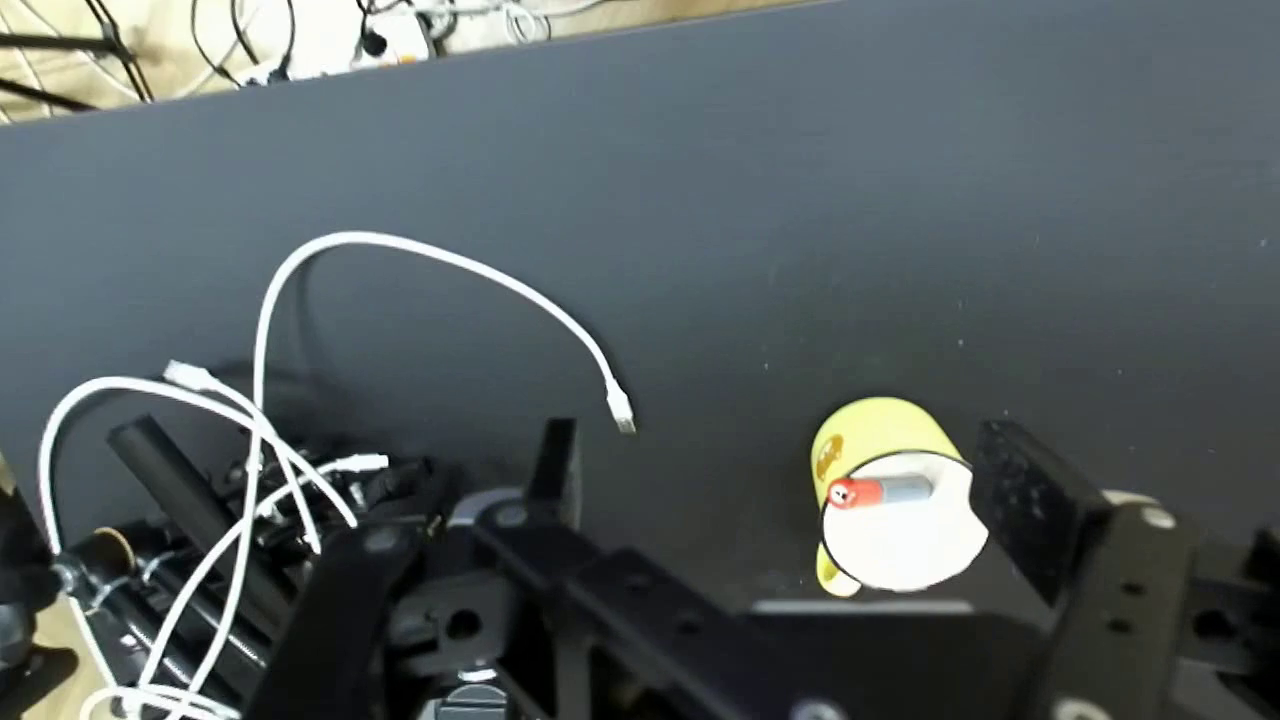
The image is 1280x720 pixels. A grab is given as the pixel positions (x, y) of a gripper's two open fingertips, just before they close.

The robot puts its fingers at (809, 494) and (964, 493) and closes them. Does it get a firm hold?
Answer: Yes

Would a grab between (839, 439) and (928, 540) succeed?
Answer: No

